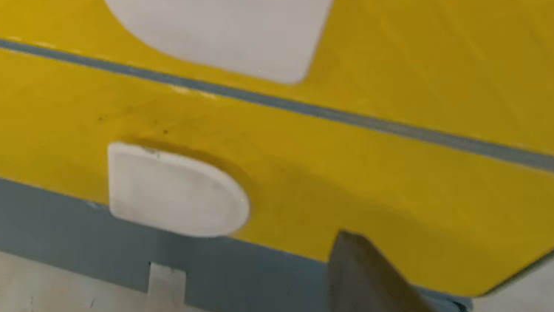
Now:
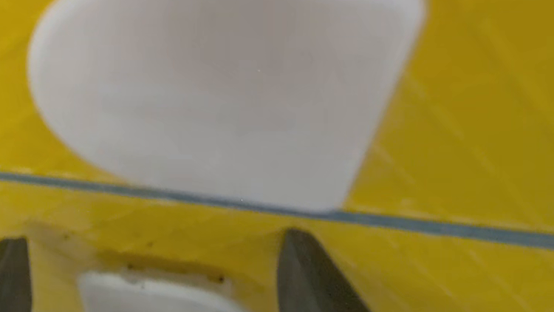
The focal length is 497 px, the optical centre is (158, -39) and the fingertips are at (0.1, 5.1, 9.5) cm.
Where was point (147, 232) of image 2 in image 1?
[164, 119]
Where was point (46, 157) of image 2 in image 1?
[94, 40]
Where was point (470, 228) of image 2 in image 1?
[410, 128]
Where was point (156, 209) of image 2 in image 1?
[173, 97]
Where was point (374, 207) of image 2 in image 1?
[336, 104]
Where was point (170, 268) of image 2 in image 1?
[180, 151]
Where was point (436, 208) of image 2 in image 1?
[384, 110]
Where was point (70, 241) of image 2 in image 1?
[103, 123]
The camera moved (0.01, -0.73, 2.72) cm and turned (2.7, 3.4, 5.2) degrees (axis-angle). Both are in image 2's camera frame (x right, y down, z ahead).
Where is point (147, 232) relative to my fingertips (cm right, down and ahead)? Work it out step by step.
Same point in image 1: (164, 119)
Lens distortion: small
Without the rotation = (164, 119) rotated by (-2.7, -3.4, -5.2) degrees = (150, 145)
Shift in y = 145 − 232 = -87 px
Pixels from centre = 145 − (-39) = 184 px
Depth = (focal length × move down − pixels from centre × move ahead) ÷ shift = (497 × (-0.73) − 184 × 2.72) ÷ (-87) = (-362.81 − 500.48) ÷ (-87) = -863.29 ÷ (-87) = 9.9 cm
Right of the camera ≈ -0.2 cm
Down from the camera ≈ 5.0 cm
Offset = (right, down, depth) − fingertips = (-0.2, 5.0, 9.9) − (0.1, 5.1, 9.5) = (-0.3, -0.1, 0.4) cm
Between the fingers? yes
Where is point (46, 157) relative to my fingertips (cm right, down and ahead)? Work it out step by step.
Same point in image 1: (94, 40)
Lens distortion: small, but non-square pixels can throw off triangulation
Depth by eye ≈ 8.4 cm
Right of the camera ≈ -1.9 cm
Down from the camera ≈ 3.1 cm
Offset = (right, down, depth) − fingertips = (-1.9, 3.1, 8.4) − (0.1, 5.1, 9.5) = (-2.0, -2.0, -1.1) cm
Between the fingers? no
